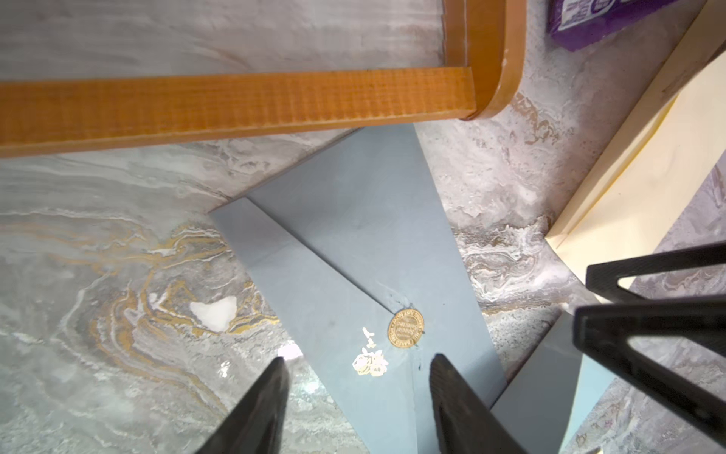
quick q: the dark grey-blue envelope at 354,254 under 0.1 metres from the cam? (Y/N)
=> N
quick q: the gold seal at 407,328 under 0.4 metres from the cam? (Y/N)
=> Y
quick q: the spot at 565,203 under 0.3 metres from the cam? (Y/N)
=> Y
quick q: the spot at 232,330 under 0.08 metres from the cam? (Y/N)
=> N
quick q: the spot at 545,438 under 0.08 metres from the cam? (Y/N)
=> N
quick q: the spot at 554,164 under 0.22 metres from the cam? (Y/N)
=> Y
